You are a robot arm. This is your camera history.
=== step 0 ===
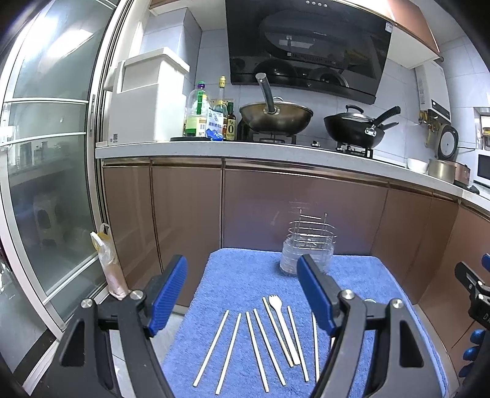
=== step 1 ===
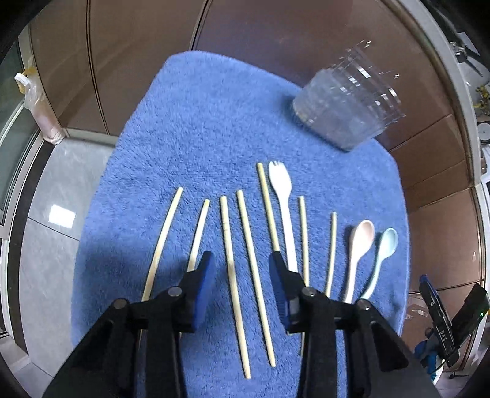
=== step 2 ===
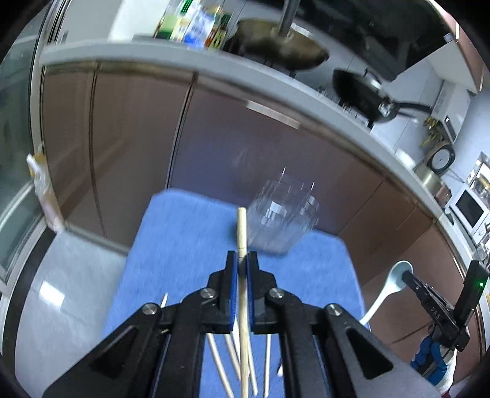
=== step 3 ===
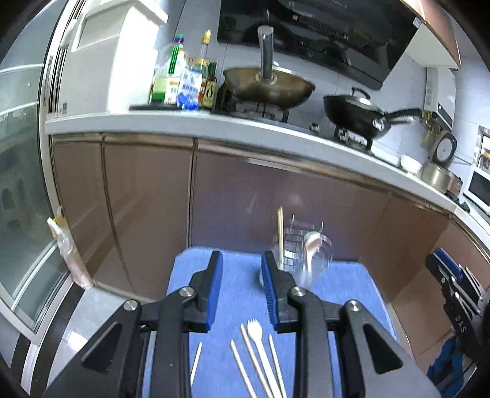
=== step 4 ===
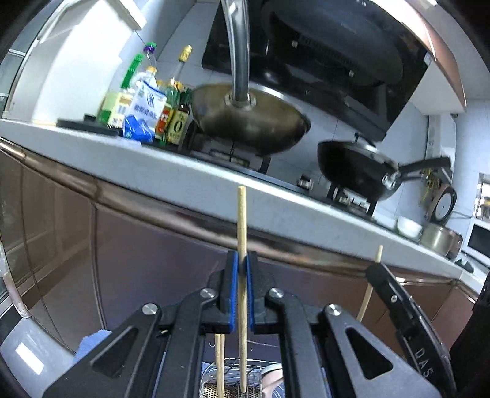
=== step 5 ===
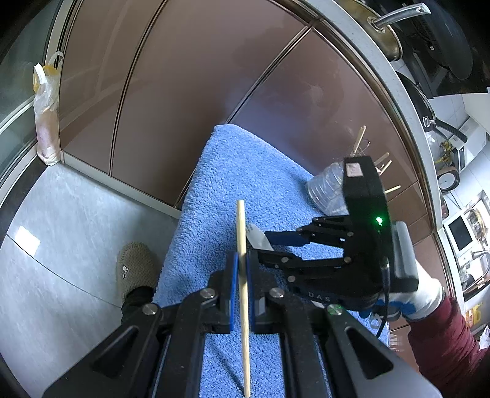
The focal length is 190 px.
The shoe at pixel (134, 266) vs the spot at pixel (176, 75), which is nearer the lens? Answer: the spot at pixel (176, 75)
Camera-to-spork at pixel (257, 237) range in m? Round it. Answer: 0.22 m
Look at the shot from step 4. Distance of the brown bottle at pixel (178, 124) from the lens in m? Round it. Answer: 0.61 m
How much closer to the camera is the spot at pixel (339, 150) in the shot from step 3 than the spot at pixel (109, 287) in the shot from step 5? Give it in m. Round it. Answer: 0.06 m
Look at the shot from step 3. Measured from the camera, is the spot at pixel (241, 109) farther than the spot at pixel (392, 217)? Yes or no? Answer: yes
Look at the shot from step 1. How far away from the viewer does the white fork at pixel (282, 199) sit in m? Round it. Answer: 0.21 m
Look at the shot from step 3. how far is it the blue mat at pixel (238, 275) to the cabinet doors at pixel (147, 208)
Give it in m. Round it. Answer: 0.30 m
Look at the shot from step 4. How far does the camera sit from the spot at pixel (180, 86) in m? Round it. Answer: 0.52 m
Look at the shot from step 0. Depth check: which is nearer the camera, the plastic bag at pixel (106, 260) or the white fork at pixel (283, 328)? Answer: the white fork
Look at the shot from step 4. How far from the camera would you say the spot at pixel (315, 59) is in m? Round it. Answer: 0.50 m
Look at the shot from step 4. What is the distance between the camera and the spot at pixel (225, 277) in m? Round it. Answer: 0.09 m
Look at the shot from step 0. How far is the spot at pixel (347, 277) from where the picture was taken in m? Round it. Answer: 0.47 m
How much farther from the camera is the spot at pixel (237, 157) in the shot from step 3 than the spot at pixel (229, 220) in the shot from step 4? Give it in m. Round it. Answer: 0.20 m
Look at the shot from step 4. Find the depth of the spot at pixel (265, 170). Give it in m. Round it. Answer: 0.51 m
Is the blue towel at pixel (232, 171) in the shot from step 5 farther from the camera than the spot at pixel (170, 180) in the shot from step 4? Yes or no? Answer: yes
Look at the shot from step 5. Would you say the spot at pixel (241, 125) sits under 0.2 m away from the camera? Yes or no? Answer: no
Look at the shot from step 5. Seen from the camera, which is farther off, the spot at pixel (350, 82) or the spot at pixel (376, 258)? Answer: the spot at pixel (350, 82)
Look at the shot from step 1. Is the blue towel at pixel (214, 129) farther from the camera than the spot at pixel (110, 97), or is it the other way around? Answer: the spot at pixel (110, 97)
